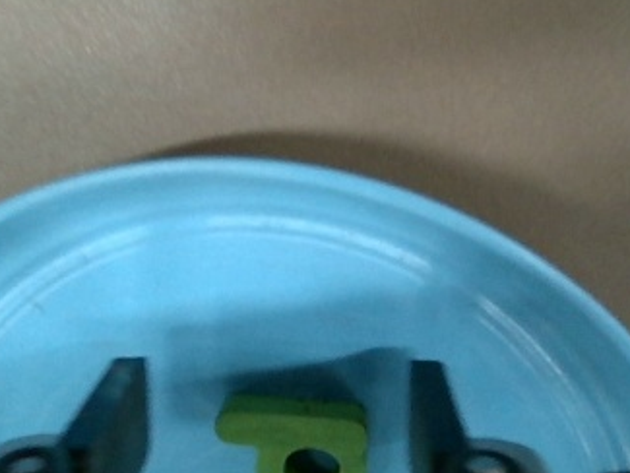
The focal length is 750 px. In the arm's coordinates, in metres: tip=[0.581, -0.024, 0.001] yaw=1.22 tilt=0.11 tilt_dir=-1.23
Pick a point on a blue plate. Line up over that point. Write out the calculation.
Blue plate: at (223, 268)
Going straight down, the gripper lands at: (274, 424)
Error right in the image ≈ -0.010 m
Error up in the image ≈ 0.034 m
Image right, in the arm's axes = (cos(yaw), sin(yaw)) = (cos(1.22), sin(1.22)) = (0.344, 0.939)
Image up, in the arm's axes = (-sin(yaw), cos(yaw)) = (-0.939, 0.344)
Move = error right × image right + error up × image up = -0.010 × (0.344, 0.939) + 0.034 × (-0.939, 0.344) = (-0.035, 0.002) m
New position = tip + move = (0.581, -0.024) + (-0.035, 0.002) = (0.546, -0.022) m
Length of the move = √((-0.035)² + 0.002²) = 0.035 m
Lined up already (within 0.02 m)? 0.035 ≥ 0.02, so no
